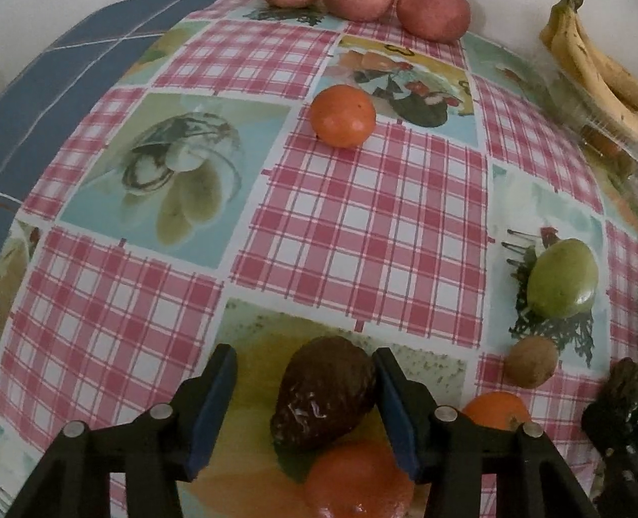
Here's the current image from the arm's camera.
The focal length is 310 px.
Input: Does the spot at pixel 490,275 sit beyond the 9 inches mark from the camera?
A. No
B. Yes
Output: A.
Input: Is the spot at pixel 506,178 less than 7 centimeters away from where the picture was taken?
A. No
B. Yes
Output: A.
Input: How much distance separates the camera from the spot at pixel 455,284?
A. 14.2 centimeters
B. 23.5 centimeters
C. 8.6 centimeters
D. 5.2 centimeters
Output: A.
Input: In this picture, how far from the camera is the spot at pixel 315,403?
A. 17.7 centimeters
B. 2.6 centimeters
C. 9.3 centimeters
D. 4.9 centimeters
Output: C.
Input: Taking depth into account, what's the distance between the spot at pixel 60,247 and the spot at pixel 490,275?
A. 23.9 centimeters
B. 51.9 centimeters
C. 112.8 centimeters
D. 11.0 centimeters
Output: A.
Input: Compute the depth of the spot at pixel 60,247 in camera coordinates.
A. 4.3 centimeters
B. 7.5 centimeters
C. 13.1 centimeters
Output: C.
